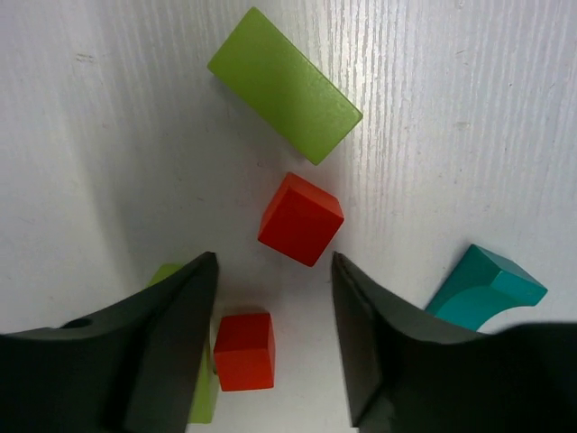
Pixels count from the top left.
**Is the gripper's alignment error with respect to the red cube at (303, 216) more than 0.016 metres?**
yes

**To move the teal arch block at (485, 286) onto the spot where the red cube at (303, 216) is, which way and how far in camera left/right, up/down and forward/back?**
0.08 metres left / 0.03 metres up / 0.01 metres back

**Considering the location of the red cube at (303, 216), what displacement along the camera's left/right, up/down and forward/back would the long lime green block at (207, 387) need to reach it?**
0.04 metres right / 0.08 metres up / 0.03 metres back

